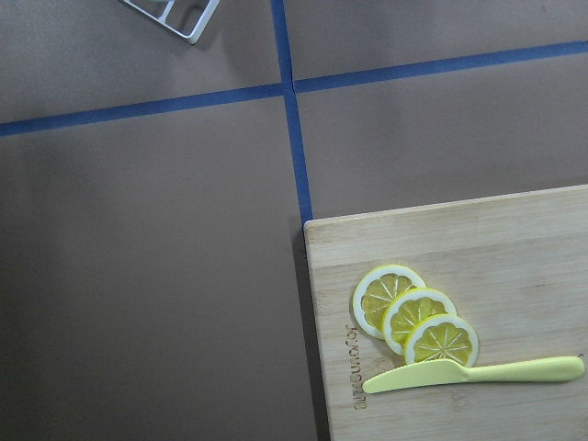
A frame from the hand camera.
Q: distance between the spot at pixel (292, 270) and the spot at pixel (375, 299) in mm? No need to be exact.
~70 millimeters.

How far is the spot at pixel (292, 270) from me, looking through this camera in mm? No need to be exact.
~353 millimeters.

Tell me if the spot at pixel (179, 301) is nearer to the camera than 600 millimeters. Yes or no?
Yes.

What's the depth to the spot at pixel (151, 184) in mm? No need to be exact.
~348 millimeters.

Camera-to-spot at pixel (459, 427) range in mm? No need to be exact.
~350 millimeters.

If I drew a straight line from the spot at pixel (151, 184) to the spot at pixel (211, 187), how long would it be in mm? No need to be exact.
~49 millimeters.

Find out if the spot at pixel (375, 299) is farther than 800 millimeters from the camera
Yes or no?
No.

